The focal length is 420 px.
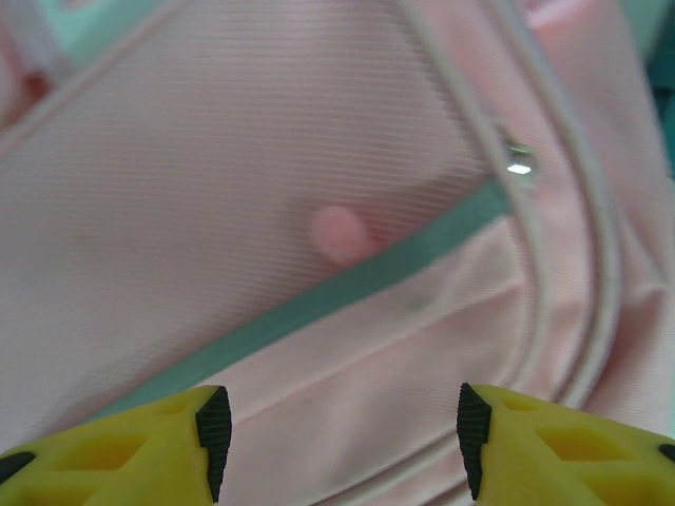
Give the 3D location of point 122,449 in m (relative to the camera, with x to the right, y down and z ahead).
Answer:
(-0.038, 0.035, 0.072)

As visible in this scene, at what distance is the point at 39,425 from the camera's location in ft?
0.476

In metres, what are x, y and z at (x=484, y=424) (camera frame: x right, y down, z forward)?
(0.028, 0.033, 0.079)

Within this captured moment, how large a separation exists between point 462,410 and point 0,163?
0.535 ft

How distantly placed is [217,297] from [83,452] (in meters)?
0.076

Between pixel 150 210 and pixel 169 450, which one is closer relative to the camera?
pixel 169 450

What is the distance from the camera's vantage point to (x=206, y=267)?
139 mm

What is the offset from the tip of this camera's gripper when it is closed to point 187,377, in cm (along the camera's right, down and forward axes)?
(-5.4, 1.0, 5.1)

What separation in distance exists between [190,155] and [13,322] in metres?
0.085

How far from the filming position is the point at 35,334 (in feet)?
0.468

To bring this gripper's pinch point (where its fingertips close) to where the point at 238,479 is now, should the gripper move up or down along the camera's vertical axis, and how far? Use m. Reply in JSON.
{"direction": "down", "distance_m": 0.045}

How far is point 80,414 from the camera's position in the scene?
147 mm

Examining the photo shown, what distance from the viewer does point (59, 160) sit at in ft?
0.459

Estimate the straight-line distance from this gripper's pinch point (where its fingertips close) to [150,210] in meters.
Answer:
0.093

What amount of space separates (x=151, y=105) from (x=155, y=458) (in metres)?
0.113

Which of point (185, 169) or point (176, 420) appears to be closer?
point (176, 420)

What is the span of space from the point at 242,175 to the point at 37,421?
11.4 centimetres

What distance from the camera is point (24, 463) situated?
61 millimetres

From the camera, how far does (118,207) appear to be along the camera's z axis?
14.1 cm

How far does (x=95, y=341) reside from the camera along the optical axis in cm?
14.6

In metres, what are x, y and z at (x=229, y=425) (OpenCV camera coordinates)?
(-0.025, 0.040, 0.095)

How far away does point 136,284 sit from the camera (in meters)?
0.144

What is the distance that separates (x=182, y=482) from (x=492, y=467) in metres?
0.055

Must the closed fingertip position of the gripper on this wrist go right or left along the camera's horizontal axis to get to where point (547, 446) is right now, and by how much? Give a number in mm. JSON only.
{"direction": "right", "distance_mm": 31}

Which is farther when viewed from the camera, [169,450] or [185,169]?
[185,169]
